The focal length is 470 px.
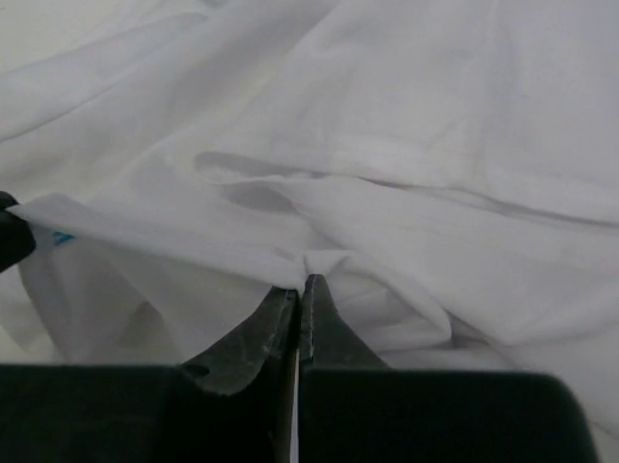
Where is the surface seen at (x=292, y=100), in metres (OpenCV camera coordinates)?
(-0.008, -0.062, 0.223)

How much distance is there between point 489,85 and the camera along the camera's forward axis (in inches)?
8.94

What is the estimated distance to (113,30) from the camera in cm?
24.8

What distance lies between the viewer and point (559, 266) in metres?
0.205

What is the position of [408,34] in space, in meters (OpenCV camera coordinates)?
(0.050, -0.099, 0.234)

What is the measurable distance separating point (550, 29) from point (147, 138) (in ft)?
0.683

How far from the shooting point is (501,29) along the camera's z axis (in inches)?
9.07

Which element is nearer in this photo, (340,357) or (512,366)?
(340,357)

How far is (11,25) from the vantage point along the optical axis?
253 millimetres

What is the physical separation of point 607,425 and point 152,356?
0.196 metres

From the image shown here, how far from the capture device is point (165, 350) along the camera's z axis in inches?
8.61

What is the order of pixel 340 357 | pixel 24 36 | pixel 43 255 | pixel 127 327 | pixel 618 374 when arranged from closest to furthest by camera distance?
1. pixel 340 357
2. pixel 43 255
3. pixel 618 374
4. pixel 127 327
5. pixel 24 36

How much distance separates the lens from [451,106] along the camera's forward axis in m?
0.227

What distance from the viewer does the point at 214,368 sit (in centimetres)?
7.7

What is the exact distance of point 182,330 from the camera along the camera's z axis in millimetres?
190

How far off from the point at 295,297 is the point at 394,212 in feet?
0.335

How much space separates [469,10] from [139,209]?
7.42 inches

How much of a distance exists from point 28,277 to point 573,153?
0.762 ft

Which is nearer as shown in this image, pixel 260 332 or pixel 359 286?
pixel 260 332

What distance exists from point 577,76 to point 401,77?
8.5 centimetres

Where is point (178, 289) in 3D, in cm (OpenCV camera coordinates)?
(-4.8, 2.1, 17.7)

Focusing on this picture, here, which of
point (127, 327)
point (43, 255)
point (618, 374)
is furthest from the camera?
point (127, 327)
